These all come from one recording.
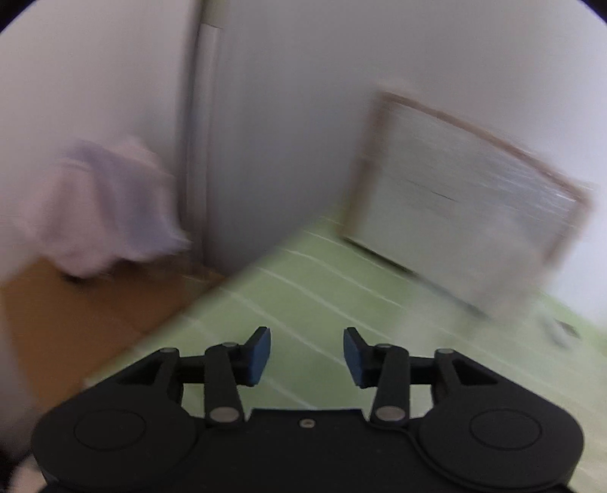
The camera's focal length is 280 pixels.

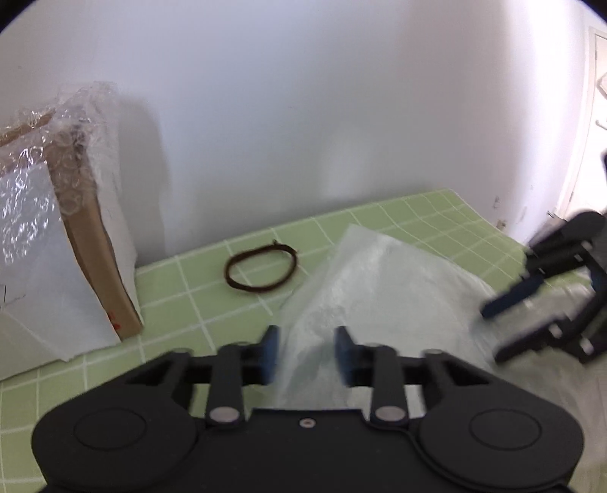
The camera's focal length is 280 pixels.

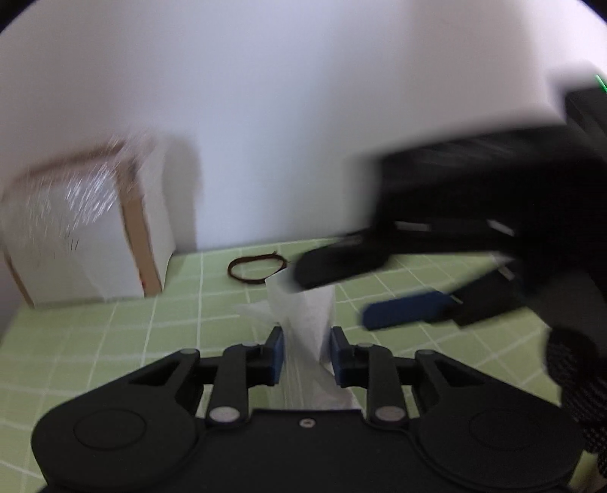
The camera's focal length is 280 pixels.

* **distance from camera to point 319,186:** 34.7 centimetres
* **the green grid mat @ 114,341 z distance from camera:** 20.2 centimetres
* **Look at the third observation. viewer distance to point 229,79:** 25.8 centimetres
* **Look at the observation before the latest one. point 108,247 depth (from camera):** 12.5 centimetres
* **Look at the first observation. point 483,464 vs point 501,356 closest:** point 483,464
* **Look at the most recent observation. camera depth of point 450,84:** 30.6 centimetres
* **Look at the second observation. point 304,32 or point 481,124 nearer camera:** point 304,32
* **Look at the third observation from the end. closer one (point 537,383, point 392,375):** point 392,375
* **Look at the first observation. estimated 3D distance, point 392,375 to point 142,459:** 6.9 centimetres
